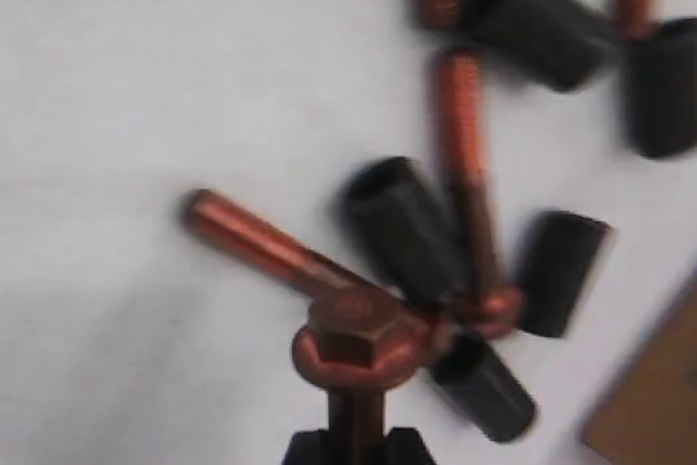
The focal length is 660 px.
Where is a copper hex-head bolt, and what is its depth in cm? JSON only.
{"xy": [492, 305], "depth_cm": 16.8}
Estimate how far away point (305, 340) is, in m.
0.092
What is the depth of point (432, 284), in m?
0.156
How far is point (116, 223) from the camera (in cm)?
12.9
